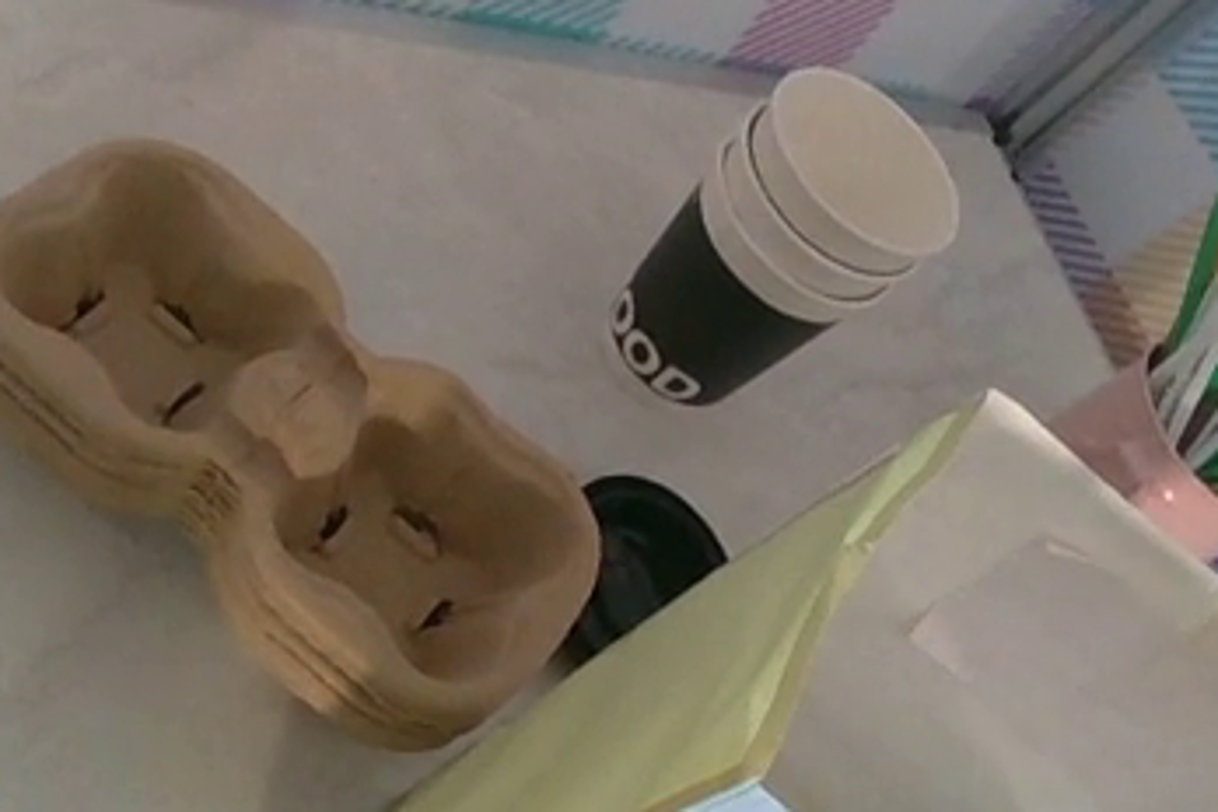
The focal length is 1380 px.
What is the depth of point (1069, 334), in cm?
79.5
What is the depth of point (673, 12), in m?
0.75
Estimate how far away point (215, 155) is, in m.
0.57
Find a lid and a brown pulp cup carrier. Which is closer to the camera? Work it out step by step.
Lid: at (663, 547), depth ≈ 54.7 cm
Brown pulp cup carrier: at (141, 323), depth ≈ 46.0 cm
Compare the depths: 46.0 < 54.7
Closer: brown pulp cup carrier
